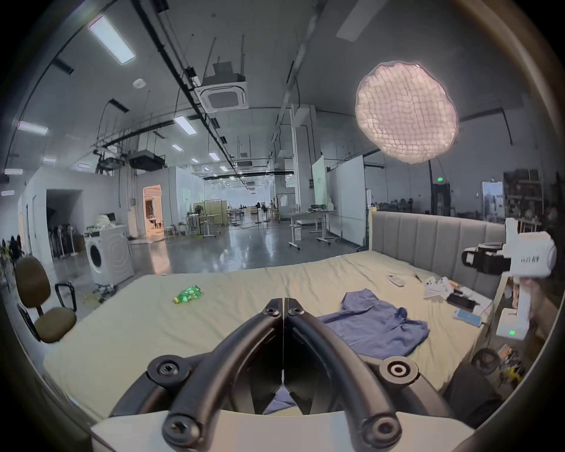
From the lens, the surface at column 257, row 85 is about 435 centimeters away.
Measured from the camera, the surface at column 208, row 268 is 266 centimeters away.
Of the surface at column 199, row 259 and the surface at column 350, row 269, the shallower in depth is the surface at column 350, row 269.
